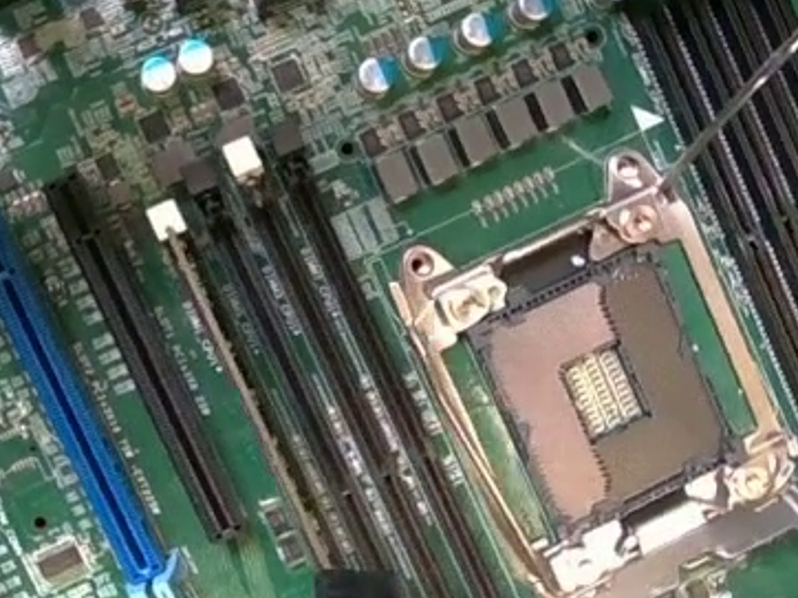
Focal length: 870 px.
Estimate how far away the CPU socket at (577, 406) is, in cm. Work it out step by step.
Actual size ≈ 7.8 cm
Endpoints: (461, 459), (745, 331)
Size in the image = √((745 − 461)² + (459 − 331)²) = 312 px
Depth = focal length × actual size ÷ size in the image = 870 × 7.8 ÷ 312 = 21.8 cm
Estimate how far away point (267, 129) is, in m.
0.204
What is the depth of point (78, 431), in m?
0.195
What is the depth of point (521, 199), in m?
0.210
